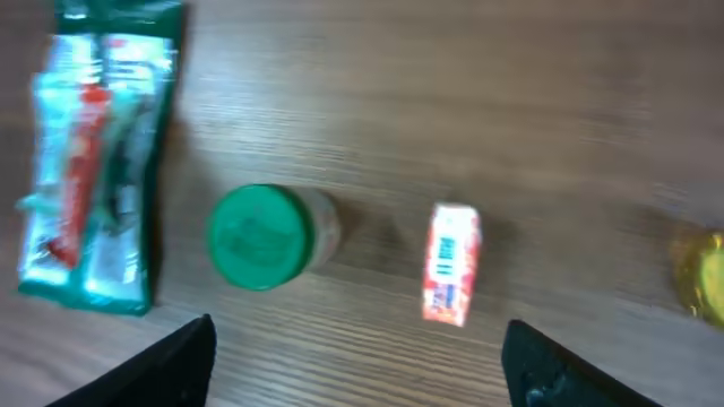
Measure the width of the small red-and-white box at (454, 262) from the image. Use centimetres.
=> 3.2 cm wide.
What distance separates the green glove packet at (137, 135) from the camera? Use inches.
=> Looks like 12.6 in.
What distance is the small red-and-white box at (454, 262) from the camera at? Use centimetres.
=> 22.4 cm, roughly.
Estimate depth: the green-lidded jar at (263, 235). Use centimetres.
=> 22.1 cm or so.
